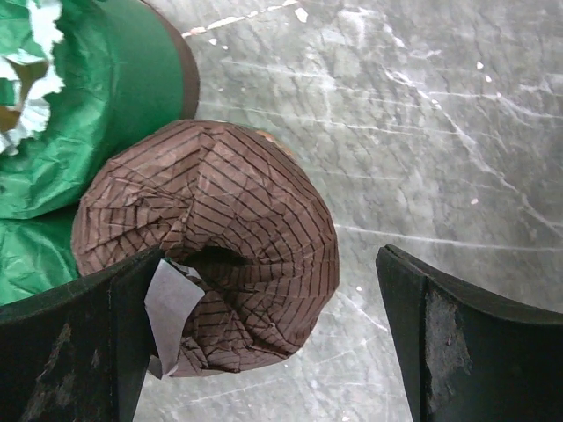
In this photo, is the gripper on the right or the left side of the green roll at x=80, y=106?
Right.

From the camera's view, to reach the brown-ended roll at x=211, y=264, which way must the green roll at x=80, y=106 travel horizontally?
Right.

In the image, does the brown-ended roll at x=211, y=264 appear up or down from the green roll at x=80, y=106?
Down.

